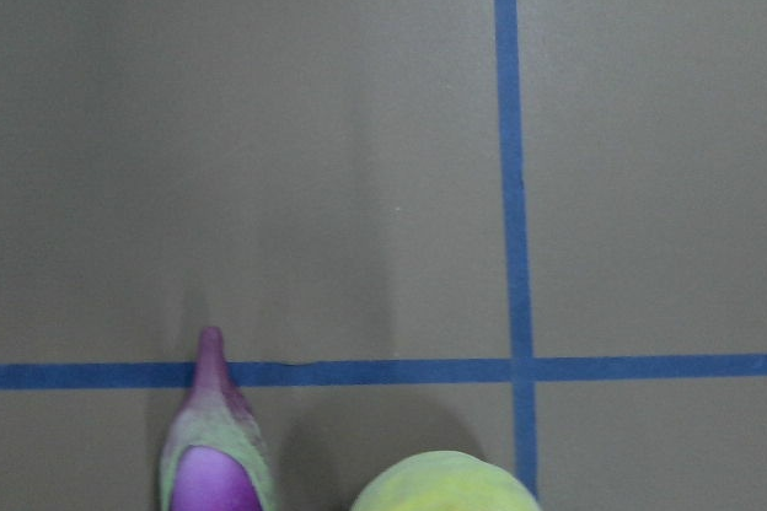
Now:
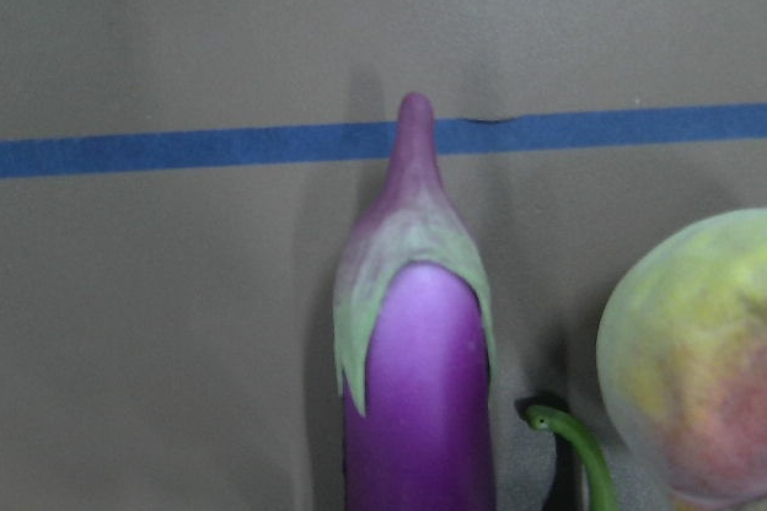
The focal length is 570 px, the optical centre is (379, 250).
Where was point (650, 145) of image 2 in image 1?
[406, 385]
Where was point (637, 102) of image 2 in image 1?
[398, 355]
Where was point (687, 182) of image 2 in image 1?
[431, 411]
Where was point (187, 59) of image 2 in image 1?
[83, 314]
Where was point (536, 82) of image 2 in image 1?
[328, 339]
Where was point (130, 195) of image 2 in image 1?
[33, 407]
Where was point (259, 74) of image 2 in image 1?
[133, 326]
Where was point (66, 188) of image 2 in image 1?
out of view
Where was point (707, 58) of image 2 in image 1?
[448, 326]
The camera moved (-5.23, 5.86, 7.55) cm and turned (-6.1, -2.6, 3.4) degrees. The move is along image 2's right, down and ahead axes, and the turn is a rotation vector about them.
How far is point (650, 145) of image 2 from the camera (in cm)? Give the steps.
Same point in image 1: (406, 385)
Lens distortion: small
With the camera's turn undone = (406, 385) rotated by (6.1, 2.6, -3.4) degrees = (437, 320)
Parallax in x = 437 − 650 = -213 px
Pixels from centre = 437 − 379 = 58 px
Depth = (focal length × move right − pixels from centre × move ahead) ÷ parallax = (570 × (-5.23) − 58 × 7.55) ÷ (-213) = (-2981.1 − 437.9) ÷ (-213) = -3419 ÷ (-213) = 16.1 cm
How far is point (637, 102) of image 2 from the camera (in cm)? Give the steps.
Same point in image 1: (398, 355)
Lens distortion: small
With the camera's turn undone = (398, 355) rotated by (6.1, 2.6, -3.4) degrees = (428, 291)
Parallax in x = 428 − 637 = -209 px
Pixels from centre = 428 − 379 = 49 px
Depth = (focal length × move right − pixels from centre × move ahead) ÷ parallax = (570 × (-5.23) − 49 × 7.55) ÷ (-209) = (-2981.1 − 369.95) ÷ (-209) = -3351.05 ÷ (-209) = 16.0 cm
